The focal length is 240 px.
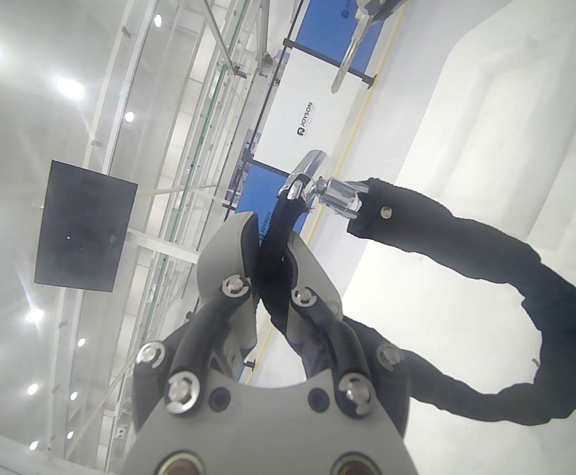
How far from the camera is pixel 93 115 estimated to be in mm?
3289

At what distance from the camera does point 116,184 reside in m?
2.718

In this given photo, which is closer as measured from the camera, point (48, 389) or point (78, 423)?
point (48, 389)

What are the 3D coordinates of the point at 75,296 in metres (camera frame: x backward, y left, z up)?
(-3.598, 3.632, -1.021)

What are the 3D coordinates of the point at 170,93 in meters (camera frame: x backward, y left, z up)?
(-4.222, 2.252, 2.761)

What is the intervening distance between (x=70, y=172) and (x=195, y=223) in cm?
259.7

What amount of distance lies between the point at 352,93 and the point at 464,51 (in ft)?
9.735

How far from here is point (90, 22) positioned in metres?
2.777

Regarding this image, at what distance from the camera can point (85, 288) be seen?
2741 millimetres

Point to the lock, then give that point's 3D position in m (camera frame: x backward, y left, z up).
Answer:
(515, 256), at (-0.128, -0.125, -0.011)

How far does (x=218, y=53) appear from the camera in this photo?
4629mm

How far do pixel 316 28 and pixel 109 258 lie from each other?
3.896m

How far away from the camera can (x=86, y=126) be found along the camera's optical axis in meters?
3.233

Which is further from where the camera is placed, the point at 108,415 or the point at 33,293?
the point at 108,415

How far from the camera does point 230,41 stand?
4648 mm

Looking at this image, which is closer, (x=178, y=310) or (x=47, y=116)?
(x=47, y=116)

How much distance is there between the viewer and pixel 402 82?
7.333 ft

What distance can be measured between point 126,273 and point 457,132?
514.2 centimetres
